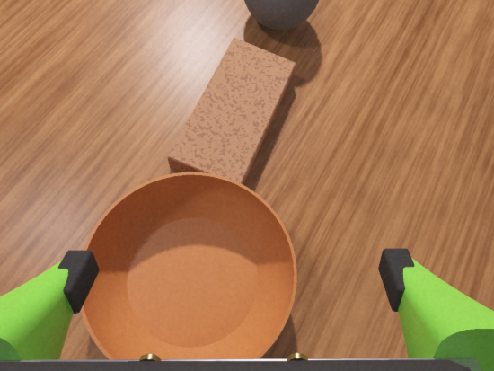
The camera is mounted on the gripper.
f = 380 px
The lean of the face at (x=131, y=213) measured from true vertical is 26°.
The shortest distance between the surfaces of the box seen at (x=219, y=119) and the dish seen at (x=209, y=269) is 0.009 m.
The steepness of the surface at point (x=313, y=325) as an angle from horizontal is 0°.
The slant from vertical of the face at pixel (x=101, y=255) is 26°.
